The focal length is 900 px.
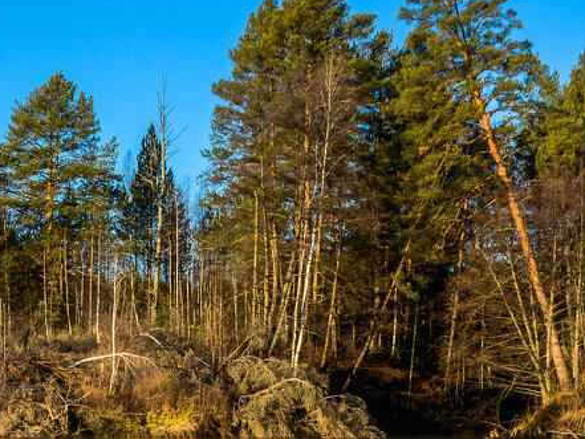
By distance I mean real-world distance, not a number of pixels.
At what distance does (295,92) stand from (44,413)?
599 inches

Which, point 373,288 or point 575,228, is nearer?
point 575,228

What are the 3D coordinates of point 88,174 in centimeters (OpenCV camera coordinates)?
(-1135, -244, 5029)

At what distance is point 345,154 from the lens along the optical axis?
3748cm

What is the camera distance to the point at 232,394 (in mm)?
32191

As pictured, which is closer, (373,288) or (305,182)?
(305,182)

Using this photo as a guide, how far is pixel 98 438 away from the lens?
29.2m

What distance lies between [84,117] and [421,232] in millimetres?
21366

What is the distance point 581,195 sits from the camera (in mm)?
34573

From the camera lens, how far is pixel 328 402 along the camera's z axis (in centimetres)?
3260

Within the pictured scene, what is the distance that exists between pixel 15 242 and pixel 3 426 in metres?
25.7

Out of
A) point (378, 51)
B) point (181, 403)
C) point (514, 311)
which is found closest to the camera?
point (181, 403)

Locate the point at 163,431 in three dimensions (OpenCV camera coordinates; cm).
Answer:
(-448, 735, 3053)

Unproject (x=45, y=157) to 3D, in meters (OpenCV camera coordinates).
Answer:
(-13.84, -3.42, 50.85)

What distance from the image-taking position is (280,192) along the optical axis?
125 feet

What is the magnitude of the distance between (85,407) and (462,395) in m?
18.4

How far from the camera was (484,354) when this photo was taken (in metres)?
38.4

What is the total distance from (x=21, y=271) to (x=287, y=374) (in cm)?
2611

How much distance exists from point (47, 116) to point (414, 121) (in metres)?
21.5

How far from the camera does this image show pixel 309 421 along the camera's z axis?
1275 inches

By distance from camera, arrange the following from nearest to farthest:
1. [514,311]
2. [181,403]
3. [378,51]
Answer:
[181,403]
[514,311]
[378,51]

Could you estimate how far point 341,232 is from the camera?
41824mm

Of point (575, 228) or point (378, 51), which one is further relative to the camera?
point (378, 51)
